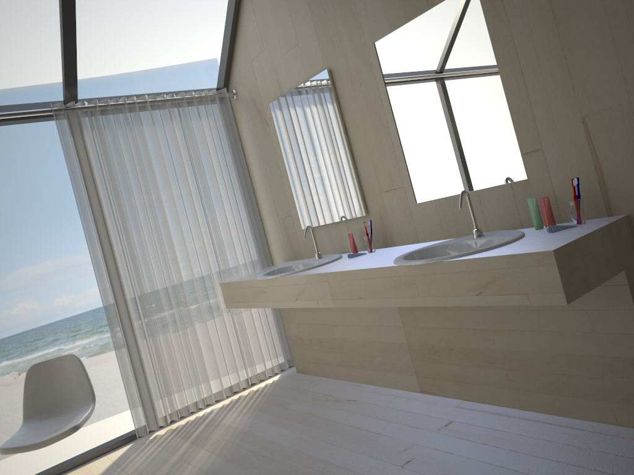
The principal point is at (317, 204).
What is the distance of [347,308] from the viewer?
3259 mm

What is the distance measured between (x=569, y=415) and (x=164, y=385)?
7.69ft

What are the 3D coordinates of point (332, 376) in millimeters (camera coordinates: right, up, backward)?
(102, -1110, -3527)

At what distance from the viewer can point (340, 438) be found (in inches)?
103

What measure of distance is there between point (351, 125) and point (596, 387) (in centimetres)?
176

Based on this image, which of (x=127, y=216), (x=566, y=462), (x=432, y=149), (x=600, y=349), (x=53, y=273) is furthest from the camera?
(x=53, y=273)

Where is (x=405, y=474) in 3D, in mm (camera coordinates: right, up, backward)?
(345, -1049, -2126)

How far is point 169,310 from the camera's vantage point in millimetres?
3501

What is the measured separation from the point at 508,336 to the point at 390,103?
4.17ft

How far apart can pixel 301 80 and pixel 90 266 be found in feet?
35.9

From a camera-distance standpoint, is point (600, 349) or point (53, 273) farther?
point (53, 273)

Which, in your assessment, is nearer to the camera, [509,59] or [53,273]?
[509,59]

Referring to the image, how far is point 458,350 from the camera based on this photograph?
263cm

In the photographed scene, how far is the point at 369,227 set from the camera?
3161 mm

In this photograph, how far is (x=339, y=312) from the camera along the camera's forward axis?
10.9ft

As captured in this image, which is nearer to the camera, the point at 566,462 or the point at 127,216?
the point at 566,462

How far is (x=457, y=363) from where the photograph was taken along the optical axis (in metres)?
2.65

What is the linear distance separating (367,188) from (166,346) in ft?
5.33

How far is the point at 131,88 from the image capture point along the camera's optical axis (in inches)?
531

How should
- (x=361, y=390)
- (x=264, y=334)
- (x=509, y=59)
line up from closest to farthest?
(x=509, y=59)
(x=361, y=390)
(x=264, y=334)

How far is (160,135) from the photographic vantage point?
3.66 meters

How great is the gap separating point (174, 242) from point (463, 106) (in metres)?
2.09

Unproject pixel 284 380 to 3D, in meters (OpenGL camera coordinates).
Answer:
(-0.22, -1.21, -3.78)
